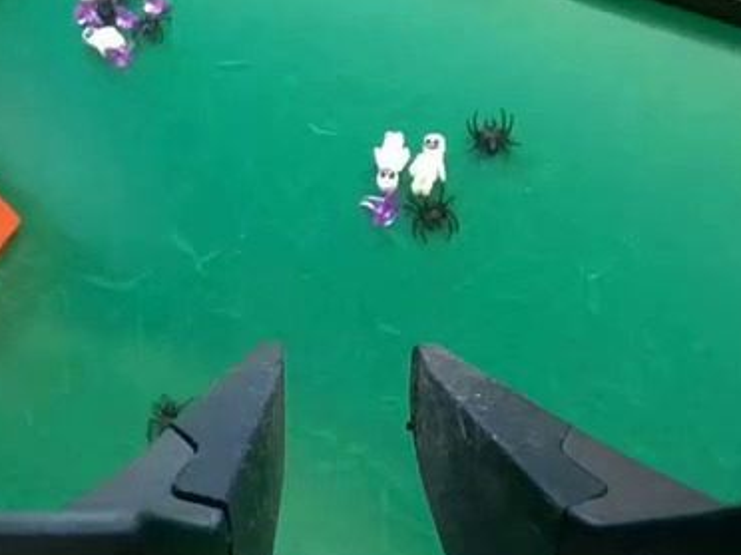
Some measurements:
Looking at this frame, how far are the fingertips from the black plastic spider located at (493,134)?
28.9 centimetres
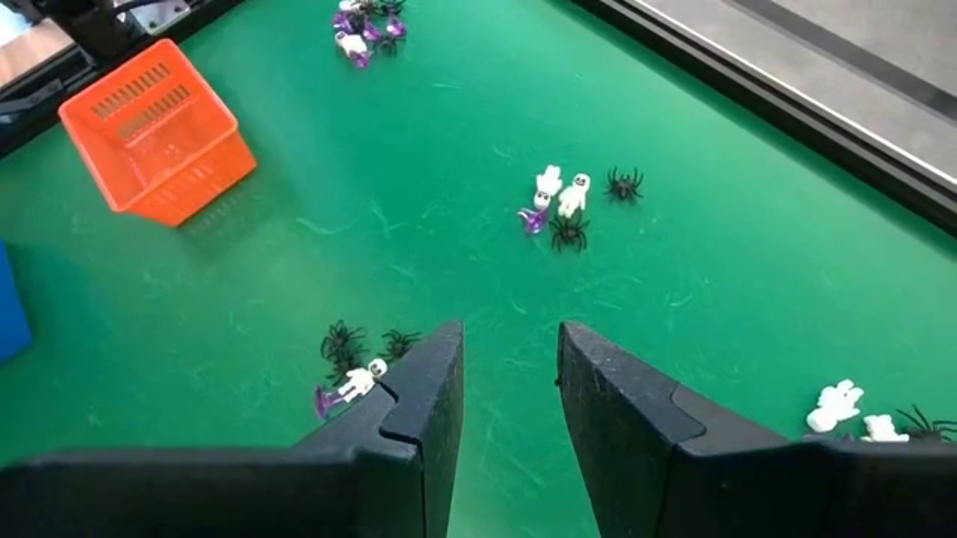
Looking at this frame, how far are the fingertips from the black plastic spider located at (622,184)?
29.0 centimetres
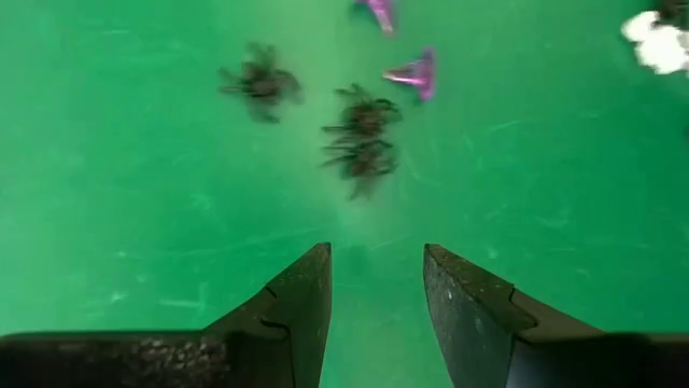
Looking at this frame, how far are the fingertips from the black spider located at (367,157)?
6.0 centimetres
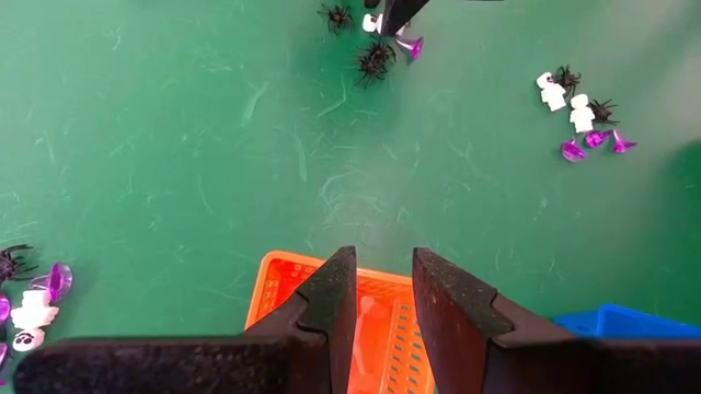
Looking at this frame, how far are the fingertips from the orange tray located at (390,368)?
17.5 centimetres
